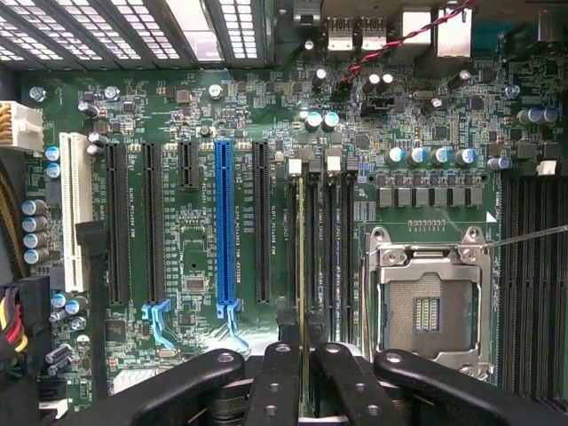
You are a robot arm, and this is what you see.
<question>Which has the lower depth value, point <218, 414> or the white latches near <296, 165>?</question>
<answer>The nearer one is point <218, 414>.</answer>
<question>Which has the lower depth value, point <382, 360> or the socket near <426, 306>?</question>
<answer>The nearer one is point <382, 360>.</answer>
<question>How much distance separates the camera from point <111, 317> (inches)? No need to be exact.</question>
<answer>Its depth is about 8 in.</answer>
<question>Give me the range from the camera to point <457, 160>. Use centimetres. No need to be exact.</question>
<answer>The camera is 20 cm from point <457, 160>.</answer>
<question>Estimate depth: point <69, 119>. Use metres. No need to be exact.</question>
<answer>It's 0.20 m away.</answer>
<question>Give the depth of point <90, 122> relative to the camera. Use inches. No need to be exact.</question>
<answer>Roughly 8 in.</answer>
